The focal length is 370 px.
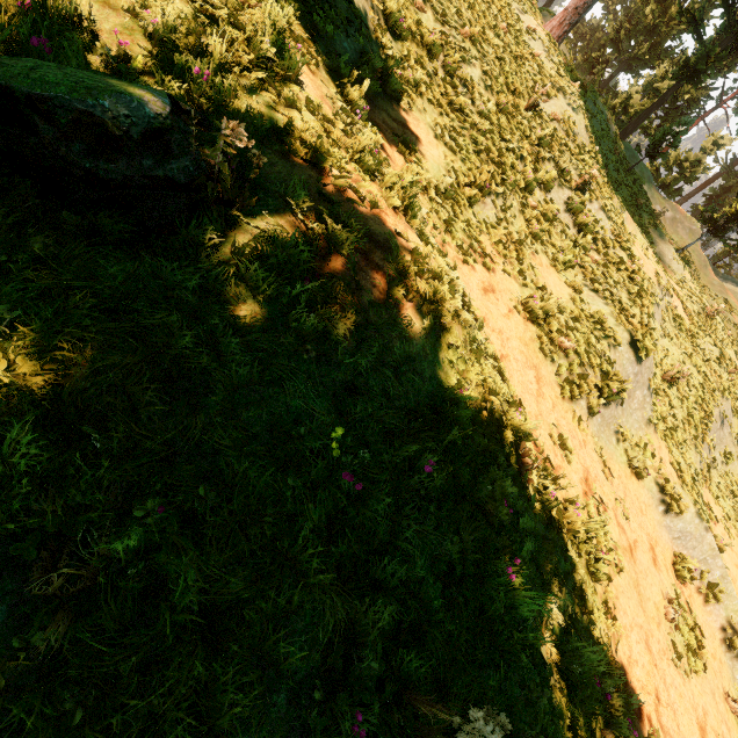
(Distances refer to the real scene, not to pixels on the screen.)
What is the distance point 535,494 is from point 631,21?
69.3 m

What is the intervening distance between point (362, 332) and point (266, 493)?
1343mm

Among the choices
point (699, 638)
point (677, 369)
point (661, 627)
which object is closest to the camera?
point (661, 627)

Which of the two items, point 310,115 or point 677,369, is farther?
point 677,369

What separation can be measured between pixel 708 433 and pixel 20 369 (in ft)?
60.0

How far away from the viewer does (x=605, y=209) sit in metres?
12.3

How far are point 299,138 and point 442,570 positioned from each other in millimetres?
4131

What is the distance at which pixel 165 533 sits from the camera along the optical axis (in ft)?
5.81

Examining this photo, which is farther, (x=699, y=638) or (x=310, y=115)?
(x=699, y=638)

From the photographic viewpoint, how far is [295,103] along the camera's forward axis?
4127 millimetres

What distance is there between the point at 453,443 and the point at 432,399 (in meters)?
0.43

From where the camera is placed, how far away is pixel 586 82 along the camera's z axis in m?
21.6

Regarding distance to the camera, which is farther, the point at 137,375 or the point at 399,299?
the point at 399,299

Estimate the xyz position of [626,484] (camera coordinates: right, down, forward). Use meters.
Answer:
(6.13, 2.76, 8.86)

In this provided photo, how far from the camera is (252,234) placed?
2.82 metres

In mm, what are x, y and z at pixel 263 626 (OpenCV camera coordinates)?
(-536, 1313, 1895)

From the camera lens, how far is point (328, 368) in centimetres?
264

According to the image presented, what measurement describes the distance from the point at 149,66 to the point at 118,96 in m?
1.97

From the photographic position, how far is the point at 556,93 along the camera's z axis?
1317 cm

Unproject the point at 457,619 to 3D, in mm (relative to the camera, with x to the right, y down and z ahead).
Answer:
(623, 1756, 2604)

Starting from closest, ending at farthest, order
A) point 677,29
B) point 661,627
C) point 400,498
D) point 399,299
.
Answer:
point 400,498, point 399,299, point 661,627, point 677,29

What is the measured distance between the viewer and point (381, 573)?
2.25m

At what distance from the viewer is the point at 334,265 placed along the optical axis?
3032mm
